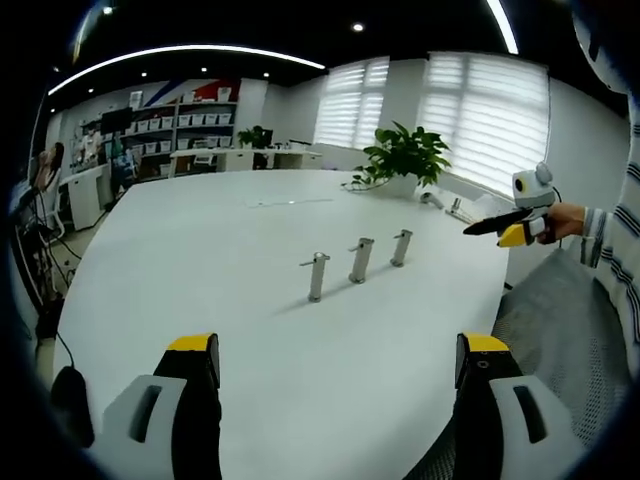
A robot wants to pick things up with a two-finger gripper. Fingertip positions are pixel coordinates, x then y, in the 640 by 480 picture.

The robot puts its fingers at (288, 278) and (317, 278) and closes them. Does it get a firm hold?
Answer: No

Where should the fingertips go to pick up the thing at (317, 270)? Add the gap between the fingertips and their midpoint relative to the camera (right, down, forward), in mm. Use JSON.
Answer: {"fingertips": [[311, 266], [323, 290]], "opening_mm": 48, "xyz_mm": [-20, 39, 248]}

